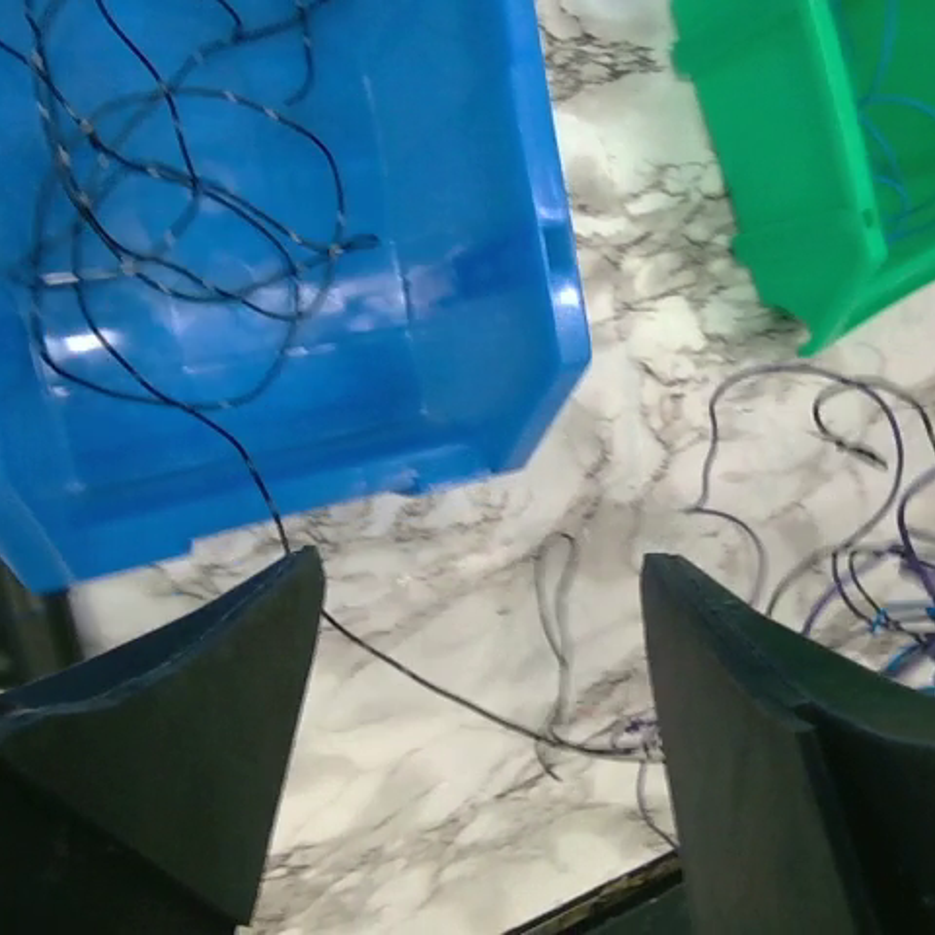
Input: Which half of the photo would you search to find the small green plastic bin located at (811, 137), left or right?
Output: right
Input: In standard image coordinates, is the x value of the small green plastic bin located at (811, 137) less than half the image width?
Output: no
